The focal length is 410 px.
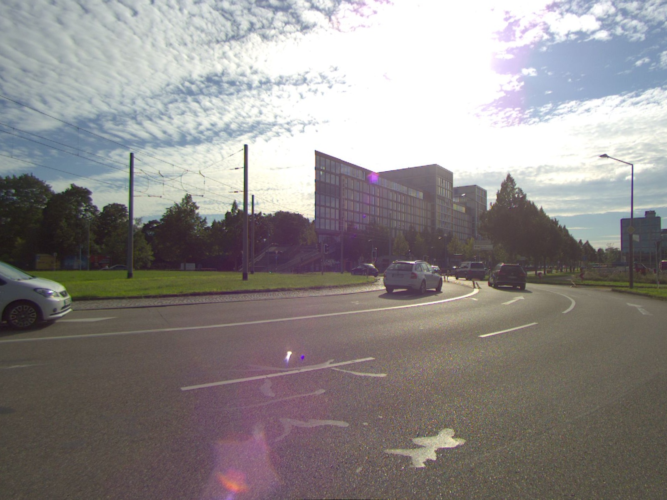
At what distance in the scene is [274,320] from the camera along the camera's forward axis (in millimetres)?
9496

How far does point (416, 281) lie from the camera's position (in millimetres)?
18054

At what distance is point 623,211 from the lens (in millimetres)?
25159

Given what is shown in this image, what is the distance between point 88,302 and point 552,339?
1200 centimetres

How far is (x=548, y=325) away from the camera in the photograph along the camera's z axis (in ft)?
30.4

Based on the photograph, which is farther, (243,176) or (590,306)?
(243,176)

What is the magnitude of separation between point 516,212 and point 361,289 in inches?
1868

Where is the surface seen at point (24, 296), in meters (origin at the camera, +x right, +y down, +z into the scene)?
(-6.38, 0.93, 8.63)

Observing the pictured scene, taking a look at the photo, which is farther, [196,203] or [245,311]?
[196,203]

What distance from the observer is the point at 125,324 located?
8685 millimetres

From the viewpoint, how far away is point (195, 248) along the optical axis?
228ft

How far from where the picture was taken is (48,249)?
75618 millimetres

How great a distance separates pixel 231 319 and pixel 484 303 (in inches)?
330

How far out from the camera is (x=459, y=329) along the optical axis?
859 centimetres

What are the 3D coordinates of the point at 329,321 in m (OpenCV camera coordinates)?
(-0.09, 1.57, 9.35)

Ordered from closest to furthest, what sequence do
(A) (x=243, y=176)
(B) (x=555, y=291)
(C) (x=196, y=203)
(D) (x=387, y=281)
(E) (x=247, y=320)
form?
(E) (x=247, y=320), (D) (x=387, y=281), (B) (x=555, y=291), (A) (x=243, y=176), (C) (x=196, y=203)

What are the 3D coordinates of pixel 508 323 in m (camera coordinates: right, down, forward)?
(4.04, 1.64, 9.37)

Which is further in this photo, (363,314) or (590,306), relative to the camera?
(590,306)

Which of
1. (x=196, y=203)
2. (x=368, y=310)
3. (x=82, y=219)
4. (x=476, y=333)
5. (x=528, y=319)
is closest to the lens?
(x=476, y=333)

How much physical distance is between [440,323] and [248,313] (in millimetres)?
4717

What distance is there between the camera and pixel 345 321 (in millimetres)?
9618

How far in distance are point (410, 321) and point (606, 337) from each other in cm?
390

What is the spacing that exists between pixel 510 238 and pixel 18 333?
6365 centimetres
